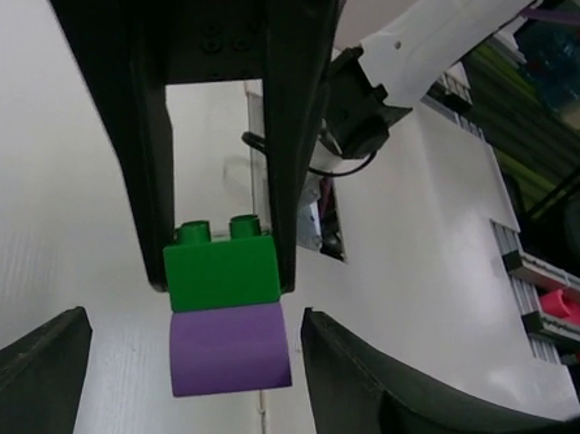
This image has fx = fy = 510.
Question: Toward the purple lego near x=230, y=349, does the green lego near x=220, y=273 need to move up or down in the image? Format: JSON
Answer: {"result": "down"}

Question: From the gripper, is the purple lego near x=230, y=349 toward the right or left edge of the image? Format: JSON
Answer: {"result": "right"}

